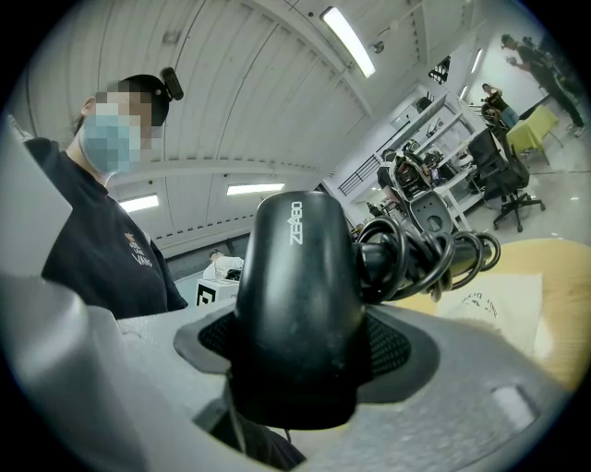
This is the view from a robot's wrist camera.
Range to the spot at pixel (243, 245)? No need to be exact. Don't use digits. Four hundred four centimetres
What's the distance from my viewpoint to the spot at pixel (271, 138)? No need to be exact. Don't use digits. Two hundred seven centimetres
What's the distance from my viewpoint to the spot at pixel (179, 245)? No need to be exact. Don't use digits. Two hundred seventy centimetres
